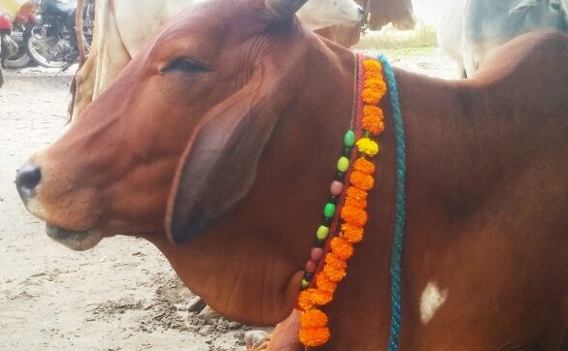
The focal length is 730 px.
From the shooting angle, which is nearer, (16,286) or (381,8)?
(16,286)

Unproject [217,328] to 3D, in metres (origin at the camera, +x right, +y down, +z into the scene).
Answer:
(-0.28, 0.64, 3.00)

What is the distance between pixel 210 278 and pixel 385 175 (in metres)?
0.50

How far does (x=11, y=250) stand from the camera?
3.92 meters

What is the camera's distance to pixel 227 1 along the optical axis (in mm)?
1753

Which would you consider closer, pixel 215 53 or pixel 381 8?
pixel 215 53

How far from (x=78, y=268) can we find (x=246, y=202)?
2247 millimetres

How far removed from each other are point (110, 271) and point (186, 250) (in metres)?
2.00

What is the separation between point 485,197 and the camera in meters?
1.82

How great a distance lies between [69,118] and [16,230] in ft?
3.22

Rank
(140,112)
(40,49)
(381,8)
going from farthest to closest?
(40,49) → (381,8) → (140,112)

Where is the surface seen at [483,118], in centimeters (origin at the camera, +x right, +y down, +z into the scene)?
(50, -14, 187)

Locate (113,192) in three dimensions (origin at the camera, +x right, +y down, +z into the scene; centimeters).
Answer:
(-40, 4, 168)

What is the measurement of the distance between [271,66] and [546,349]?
0.97m

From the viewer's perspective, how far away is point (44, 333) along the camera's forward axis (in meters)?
2.94

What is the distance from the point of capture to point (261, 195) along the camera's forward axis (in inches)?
67.9

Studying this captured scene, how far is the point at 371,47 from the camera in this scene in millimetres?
13561

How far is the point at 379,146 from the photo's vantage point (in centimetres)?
178

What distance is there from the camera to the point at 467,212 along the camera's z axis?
5.94 feet

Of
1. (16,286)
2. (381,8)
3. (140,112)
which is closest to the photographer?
(140,112)

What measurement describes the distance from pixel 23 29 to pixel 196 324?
9839 mm

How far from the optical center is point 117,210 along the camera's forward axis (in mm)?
1699
